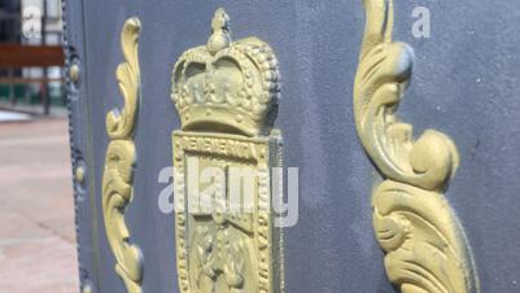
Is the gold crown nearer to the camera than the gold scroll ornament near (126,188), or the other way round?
The gold crown.
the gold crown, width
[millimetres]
73 mm.
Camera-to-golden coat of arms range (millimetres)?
762 mm.
